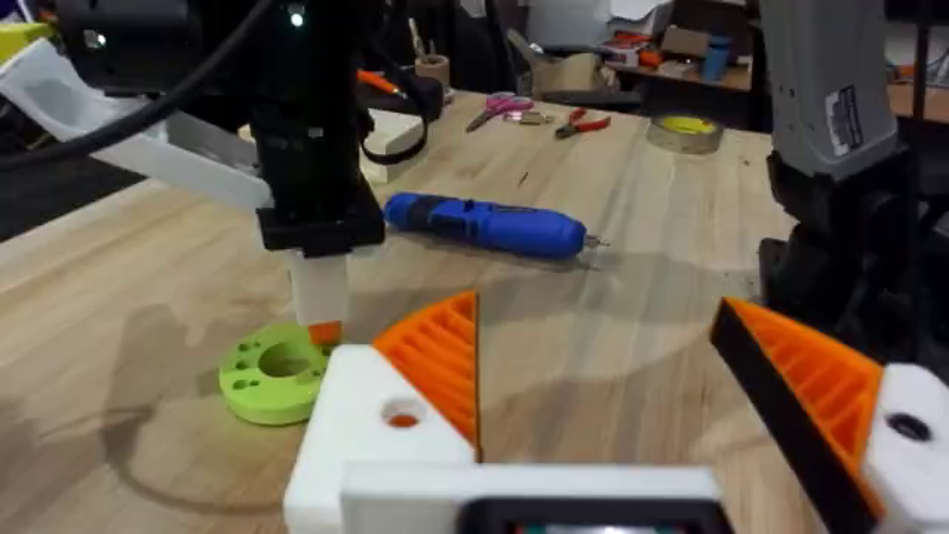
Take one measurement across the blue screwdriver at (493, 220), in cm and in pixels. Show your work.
Real size ≈ 4.7 cm
Endpoints: (489, 250), (496, 203)
Size in the image = √((496 - 489)² + (250 - 203)²) = 48 px
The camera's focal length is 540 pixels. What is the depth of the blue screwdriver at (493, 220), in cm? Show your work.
Distance from the camera = focal length × real size / size in the image = 540 × 4.7 / 48 = 52.9 cm
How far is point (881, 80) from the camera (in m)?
0.37
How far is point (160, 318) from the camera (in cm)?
44.2
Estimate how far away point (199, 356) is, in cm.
40.5
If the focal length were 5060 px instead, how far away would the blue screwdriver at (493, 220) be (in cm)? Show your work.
Distance from the camera = focal length × real size / size in the image = 5060 × 4.7 / 48 = 495.5 cm
